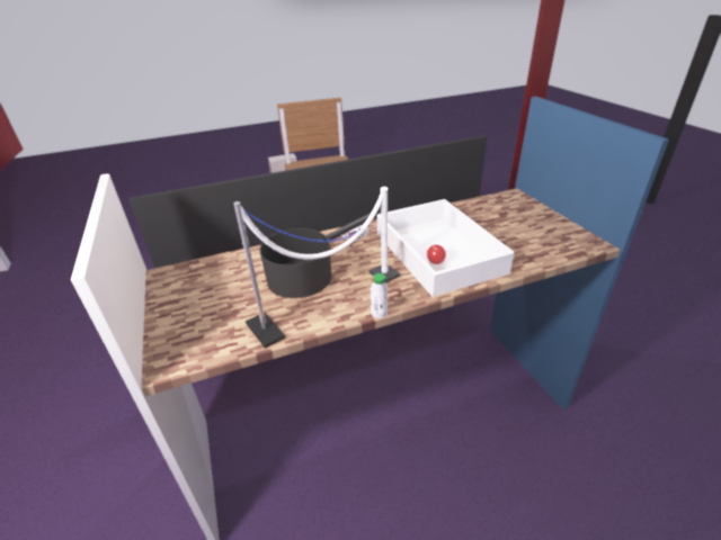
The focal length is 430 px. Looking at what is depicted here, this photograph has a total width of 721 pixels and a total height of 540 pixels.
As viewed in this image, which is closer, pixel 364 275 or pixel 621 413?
pixel 364 275

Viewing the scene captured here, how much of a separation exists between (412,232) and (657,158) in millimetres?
724

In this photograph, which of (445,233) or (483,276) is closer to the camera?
(483,276)

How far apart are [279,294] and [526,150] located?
1094 mm

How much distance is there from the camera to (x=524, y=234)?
4.789 feet

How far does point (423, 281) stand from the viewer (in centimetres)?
124.2

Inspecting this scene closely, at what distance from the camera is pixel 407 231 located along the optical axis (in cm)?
150.1

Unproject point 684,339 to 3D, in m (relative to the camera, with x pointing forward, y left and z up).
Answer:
(2.116, -1.582, -0.338)

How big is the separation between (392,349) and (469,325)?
1.429 feet

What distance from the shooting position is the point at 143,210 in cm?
152.6

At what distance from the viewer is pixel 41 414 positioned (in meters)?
1.89

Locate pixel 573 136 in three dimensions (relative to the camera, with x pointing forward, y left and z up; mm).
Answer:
(1427, -703, 440)

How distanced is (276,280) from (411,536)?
97.2 cm

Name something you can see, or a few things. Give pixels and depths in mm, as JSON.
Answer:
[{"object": "bottle", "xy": [379, 296], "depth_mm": 1099}, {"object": "pot", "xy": [302, 275], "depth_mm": 1178}]

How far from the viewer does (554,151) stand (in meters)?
1.52

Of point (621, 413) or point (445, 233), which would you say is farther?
point (621, 413)

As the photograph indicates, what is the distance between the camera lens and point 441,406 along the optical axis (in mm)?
1847

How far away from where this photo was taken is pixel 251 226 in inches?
37.21
